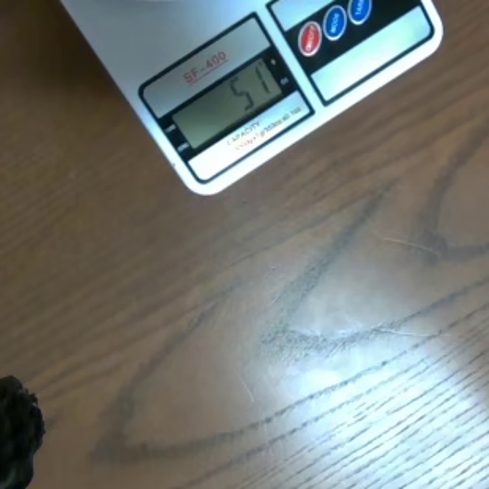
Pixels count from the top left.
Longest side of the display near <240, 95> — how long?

5 centimeters.

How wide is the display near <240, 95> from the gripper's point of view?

2 centimeters.

